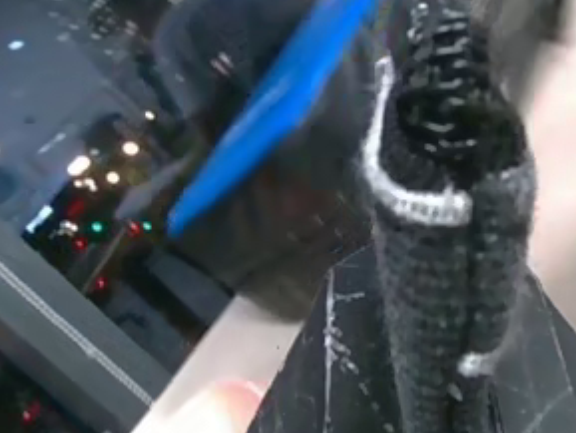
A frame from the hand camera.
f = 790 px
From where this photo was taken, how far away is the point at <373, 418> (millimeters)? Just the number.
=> 66
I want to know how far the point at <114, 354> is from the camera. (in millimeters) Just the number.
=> 909
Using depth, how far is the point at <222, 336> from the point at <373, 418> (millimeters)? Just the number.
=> 577
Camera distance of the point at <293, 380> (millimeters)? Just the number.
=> 71
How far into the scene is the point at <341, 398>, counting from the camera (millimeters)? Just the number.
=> 68
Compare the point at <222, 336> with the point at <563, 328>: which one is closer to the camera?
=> point at <563, 328>
